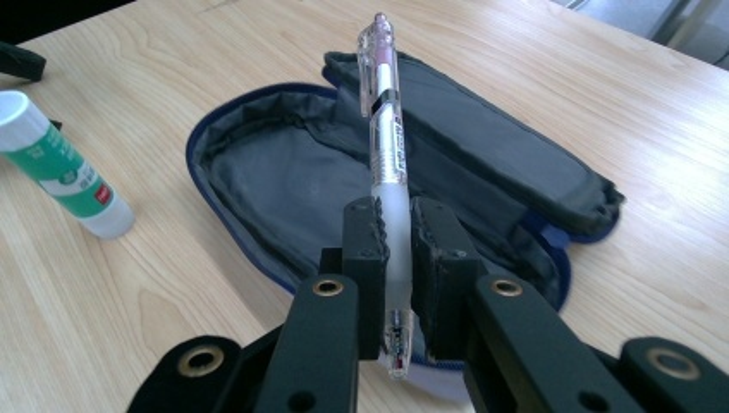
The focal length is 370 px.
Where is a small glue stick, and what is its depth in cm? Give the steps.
Position in the image: (61, 169)
Opposite edges: (40, 186), (75, 150)
Apparent size = √((75 − 40)² + (186 − 150)²) = 50 px
Physical size ≈ 2.4 cm
Distance = focal length × physical size ÷ apparent size = 370 × 2.4 ÷ 50 = 17.8 cm
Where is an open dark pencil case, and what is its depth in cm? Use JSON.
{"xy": [284, 172], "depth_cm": 25.1}
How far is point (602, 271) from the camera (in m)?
0.223
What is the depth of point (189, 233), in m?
0.238
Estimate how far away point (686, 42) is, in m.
1.257
